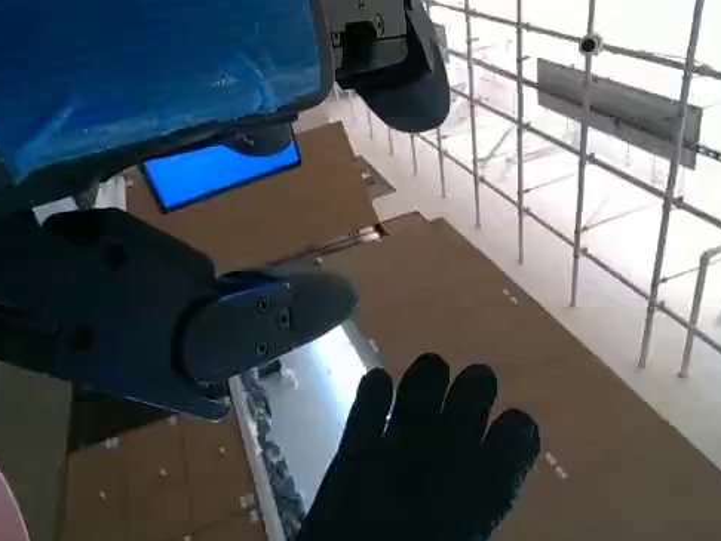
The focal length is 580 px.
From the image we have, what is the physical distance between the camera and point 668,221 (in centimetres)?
315.8

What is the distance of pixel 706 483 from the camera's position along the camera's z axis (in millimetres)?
2273

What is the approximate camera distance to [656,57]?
292.2 centimetres

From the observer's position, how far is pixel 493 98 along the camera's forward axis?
14.173 feet

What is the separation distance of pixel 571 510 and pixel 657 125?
198.7 centimetres

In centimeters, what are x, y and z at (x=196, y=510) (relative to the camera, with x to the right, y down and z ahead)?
(-67.2, 98.4, 235.7)

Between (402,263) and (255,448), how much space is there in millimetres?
1479

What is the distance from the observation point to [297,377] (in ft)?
10.283

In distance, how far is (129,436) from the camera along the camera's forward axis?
104.48 inches

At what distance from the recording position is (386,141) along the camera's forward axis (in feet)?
17.819

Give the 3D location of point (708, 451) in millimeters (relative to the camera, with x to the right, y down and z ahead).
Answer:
(1528, 796, 2616)

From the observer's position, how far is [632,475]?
7.645 feet

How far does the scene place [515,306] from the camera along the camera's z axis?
124.69 inches

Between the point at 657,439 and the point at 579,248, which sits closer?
the point at 657,439

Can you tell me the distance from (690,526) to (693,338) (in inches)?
43.97

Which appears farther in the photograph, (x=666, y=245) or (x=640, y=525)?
(x=666, y=245)

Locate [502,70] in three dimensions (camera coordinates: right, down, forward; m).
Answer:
(0.979, -1.390, 4.051)

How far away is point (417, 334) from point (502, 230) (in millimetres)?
1451

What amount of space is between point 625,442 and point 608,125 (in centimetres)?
180.4

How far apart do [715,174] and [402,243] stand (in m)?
1.708
